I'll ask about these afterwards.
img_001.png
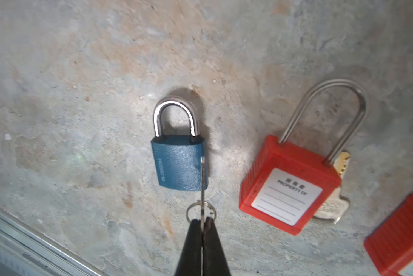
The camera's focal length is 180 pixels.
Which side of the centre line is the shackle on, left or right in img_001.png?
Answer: right
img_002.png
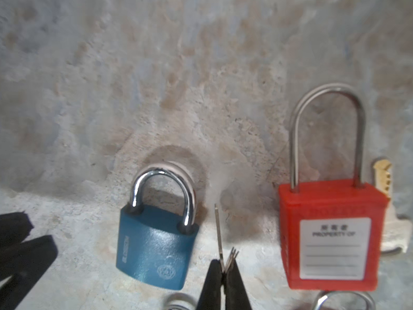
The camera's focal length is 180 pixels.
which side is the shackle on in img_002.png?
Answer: right
